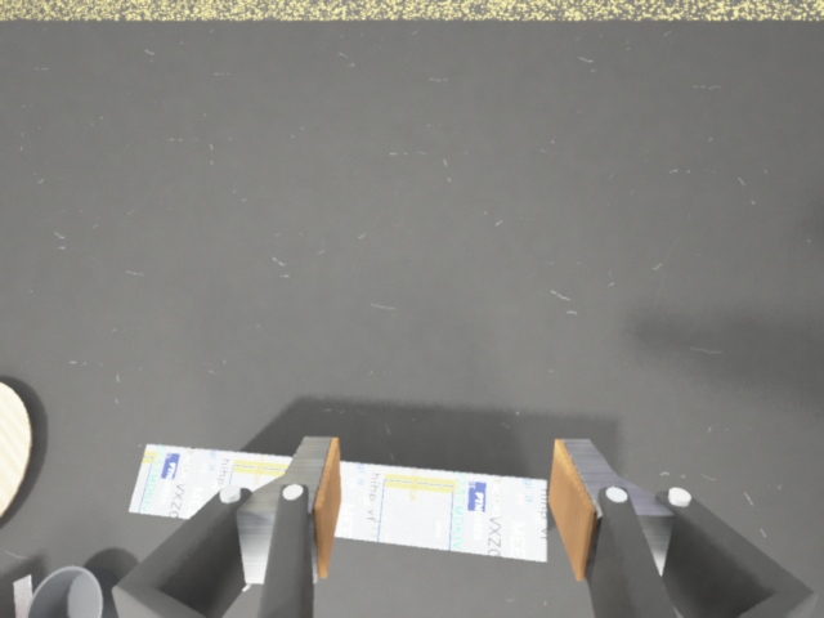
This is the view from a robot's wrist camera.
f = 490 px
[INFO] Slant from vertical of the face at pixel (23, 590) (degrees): 90 deg
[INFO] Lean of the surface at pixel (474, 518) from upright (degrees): 90 deg
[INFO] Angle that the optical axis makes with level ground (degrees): 67 deg
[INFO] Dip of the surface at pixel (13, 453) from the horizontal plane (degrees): 0 deg
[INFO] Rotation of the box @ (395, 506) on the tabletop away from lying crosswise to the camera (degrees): 5 deg
